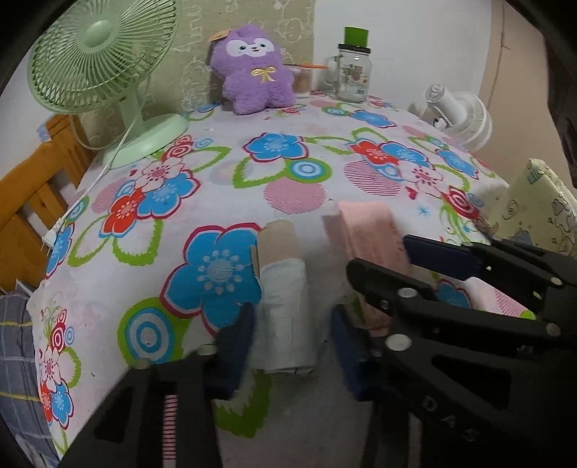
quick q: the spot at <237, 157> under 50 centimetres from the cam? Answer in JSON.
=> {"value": true}
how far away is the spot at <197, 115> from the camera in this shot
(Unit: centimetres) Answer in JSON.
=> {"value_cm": 35.4}
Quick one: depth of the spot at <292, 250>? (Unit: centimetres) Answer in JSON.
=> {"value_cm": 13.4}
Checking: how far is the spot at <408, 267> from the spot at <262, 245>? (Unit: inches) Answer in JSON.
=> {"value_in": 3.7}
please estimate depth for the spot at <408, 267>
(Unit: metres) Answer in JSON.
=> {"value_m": 0.126}
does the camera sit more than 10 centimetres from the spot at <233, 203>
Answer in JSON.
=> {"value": true}
